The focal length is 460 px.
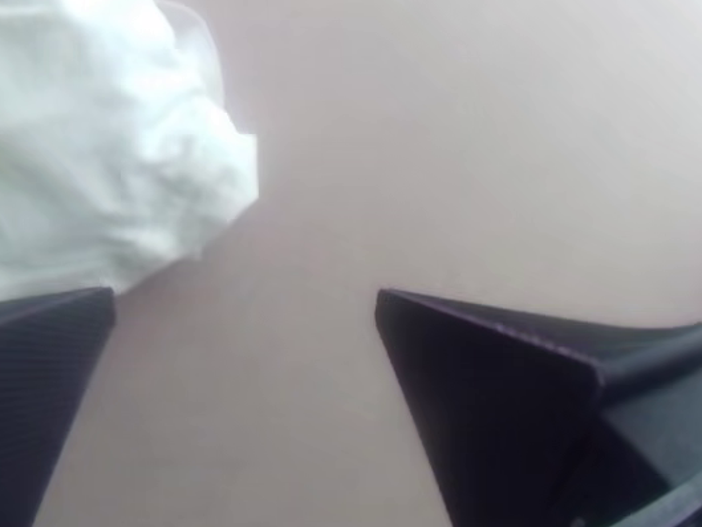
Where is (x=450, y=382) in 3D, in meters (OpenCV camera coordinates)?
(0.020, 0.024, 0.086)

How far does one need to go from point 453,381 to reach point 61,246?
5.18 inches

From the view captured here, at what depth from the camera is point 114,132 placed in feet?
0.42

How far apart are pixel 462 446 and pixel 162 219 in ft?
0.37

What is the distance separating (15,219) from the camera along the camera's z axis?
13.1cm

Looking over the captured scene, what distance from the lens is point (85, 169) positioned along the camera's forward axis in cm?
13.2

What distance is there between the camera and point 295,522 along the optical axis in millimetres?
225

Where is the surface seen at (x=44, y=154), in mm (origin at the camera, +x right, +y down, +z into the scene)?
(-104, -35, 127)

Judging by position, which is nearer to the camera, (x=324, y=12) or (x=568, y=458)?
(x=568, y=458)

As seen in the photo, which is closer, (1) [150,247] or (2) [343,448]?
(1) [150,247]

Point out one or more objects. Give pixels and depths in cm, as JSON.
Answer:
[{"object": "t-shirt", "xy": [63, 120], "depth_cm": 12.7}]

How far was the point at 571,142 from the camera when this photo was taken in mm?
209

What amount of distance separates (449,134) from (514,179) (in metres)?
0.04

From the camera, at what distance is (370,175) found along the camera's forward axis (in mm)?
204

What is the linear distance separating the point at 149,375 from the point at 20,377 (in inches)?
6.22

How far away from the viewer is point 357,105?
19.9 cm

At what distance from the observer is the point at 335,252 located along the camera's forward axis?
207mm

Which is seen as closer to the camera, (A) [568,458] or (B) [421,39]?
(A) [568,458]
